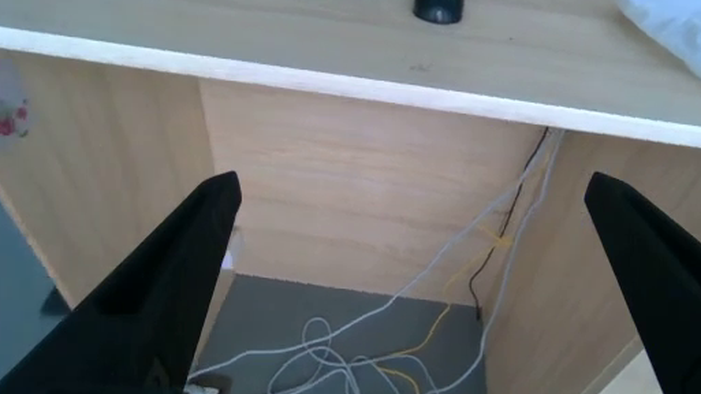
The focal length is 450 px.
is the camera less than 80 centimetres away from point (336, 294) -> no
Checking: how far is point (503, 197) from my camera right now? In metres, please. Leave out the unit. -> 0.996
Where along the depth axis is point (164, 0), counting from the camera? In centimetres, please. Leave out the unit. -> 42.3
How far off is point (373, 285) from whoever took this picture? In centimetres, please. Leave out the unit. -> 128.4
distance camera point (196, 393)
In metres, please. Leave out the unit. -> 1.104
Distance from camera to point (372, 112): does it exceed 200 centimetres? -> no
